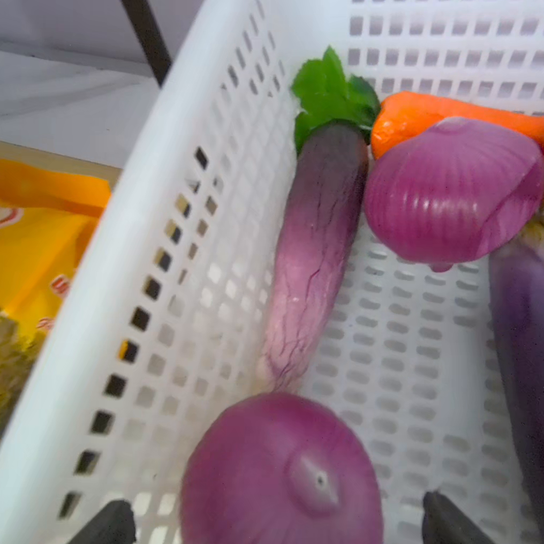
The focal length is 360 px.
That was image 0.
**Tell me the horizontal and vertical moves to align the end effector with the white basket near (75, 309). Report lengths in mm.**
Move 54 millimetres to the left and 42 millimetres up.

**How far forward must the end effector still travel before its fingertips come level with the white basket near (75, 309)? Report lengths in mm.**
Something like 30 millimetres.

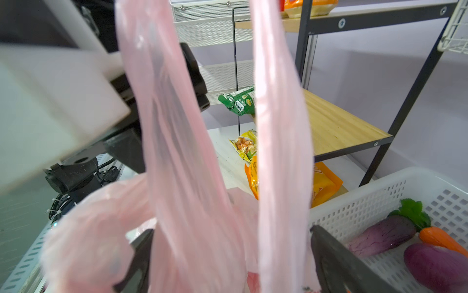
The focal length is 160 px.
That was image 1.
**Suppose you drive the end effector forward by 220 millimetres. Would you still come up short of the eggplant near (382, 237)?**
No.

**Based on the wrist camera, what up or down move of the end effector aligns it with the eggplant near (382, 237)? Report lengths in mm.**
Move 178 millimetres down.

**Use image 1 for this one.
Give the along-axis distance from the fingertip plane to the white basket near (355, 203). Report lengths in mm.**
143 millimetres in the pointing direction.

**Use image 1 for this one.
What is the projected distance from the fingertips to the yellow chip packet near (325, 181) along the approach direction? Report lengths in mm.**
206 millimetres.

